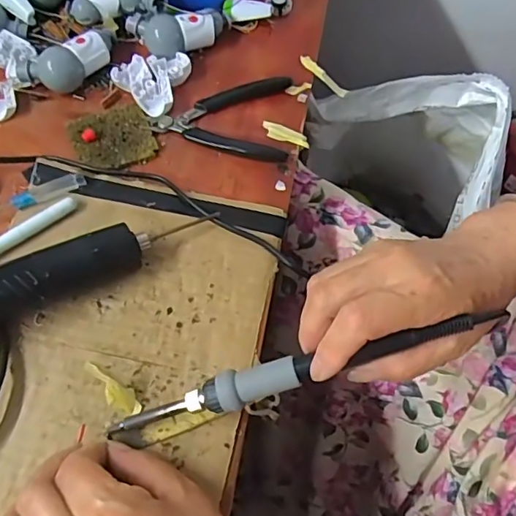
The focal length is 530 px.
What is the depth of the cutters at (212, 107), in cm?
43.1
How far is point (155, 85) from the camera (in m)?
0.440
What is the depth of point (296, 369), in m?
0.280
